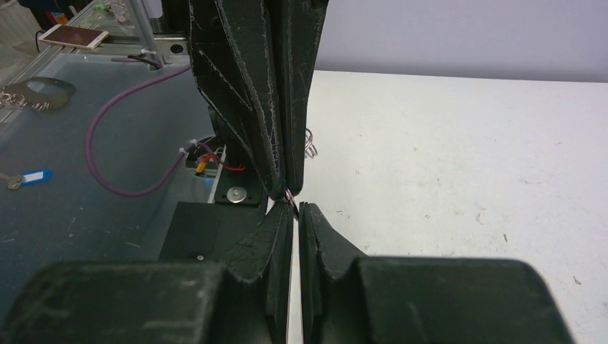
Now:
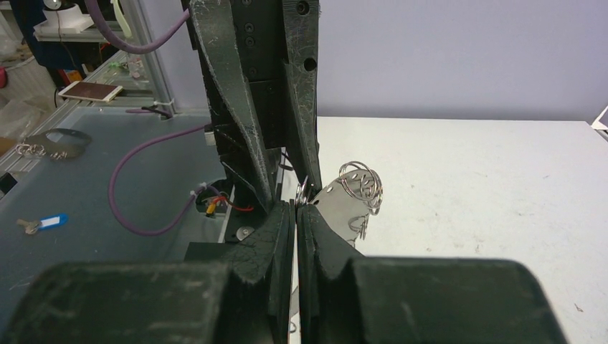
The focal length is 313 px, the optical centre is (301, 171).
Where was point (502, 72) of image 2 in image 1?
[525, 24]
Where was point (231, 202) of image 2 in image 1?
[222, 161]
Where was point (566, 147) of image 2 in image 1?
[585, 111]
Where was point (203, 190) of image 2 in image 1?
[193, 147]
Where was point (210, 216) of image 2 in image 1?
[200, 175]
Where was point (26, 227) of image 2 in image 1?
[9, 182]
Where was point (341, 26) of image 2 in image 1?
out of view
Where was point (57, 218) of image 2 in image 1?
[41, 174]
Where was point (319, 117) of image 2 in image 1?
[320, 71]
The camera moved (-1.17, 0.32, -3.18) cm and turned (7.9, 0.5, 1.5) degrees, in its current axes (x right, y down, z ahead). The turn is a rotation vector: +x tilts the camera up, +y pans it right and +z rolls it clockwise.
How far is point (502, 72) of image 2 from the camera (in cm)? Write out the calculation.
In image 1: (525, 24)
Lens distortion: small
Corrected for the turn = (525, 24) rotated by (-7.9, -0.5, -1.5) degrees = (506, 69)
Parallax in x = 506 - 502 = 4 px, too small to triangulate
Estimated depth ≈ 67.5 cm
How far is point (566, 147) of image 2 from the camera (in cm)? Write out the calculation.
In image 1: (585, 111)
Lens distortion: small
Corrected for the turn = (585, 111) rotated by (-7.9, -0.5, -1.5) degrees = (574, 148)
Parallax in x = 574 - 566 = 8 px, too small to triangulate
Estimated depth ≈ 66.2 cm
